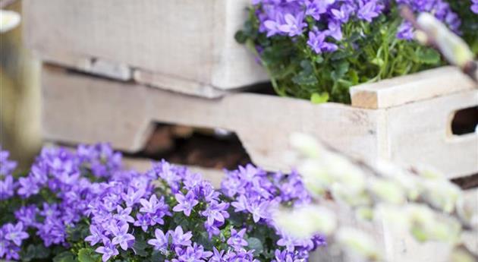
Question: Width of the white flower bud near (305,221) please.
Answer: around 1.9 centimeters

Question: longest dimension the white flower bud near (305,221)
Answer: around 3.7 centimeters

Question: To grasp the purple campanula flower near (216,212), what opening width is needed?
Answer: around 2.3 centimeters

